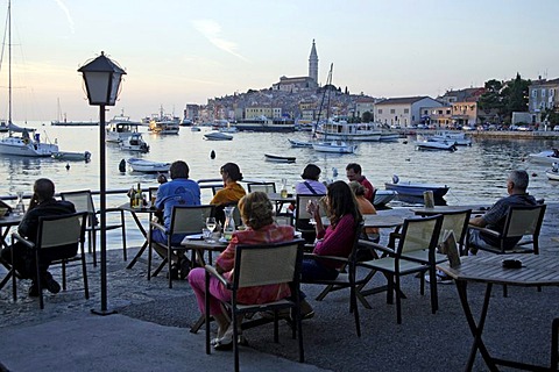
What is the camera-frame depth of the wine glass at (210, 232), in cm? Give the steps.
Edge pixels: (212, 218), (210, 242)
Real size parallel to the image plane ≈ 20.4 cm
Size in the image = sqrt((212 - 210)^2 + (242 - 218)^2) = 24 px
Focal length ≈ 690 px
Distance from the camera = focal length * real size / size in the image = 690 * 20.4 / 24 = 586.5 cm
